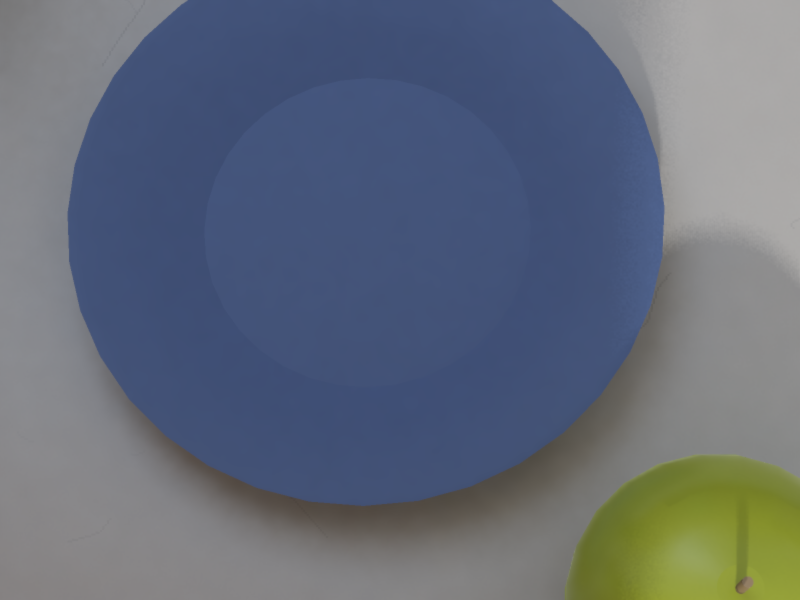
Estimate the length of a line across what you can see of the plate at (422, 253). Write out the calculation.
True span ≈ 15.9 cm
Edges: (69, 253), (661, 253)
Span in the image = 661 − 69 = 592 px
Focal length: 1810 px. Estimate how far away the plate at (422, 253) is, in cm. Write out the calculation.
Depth = focal length × true span / span in the image = 1810 × 15.9 / 592 = 48.6 cm
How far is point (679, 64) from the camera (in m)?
0.522
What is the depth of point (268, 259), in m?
0.504
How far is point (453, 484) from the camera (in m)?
0.469
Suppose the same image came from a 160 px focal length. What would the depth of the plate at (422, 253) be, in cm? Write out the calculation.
Depth = focal length × true span / span in the image = 160 × 15.9 / 592 = 4.3 cm
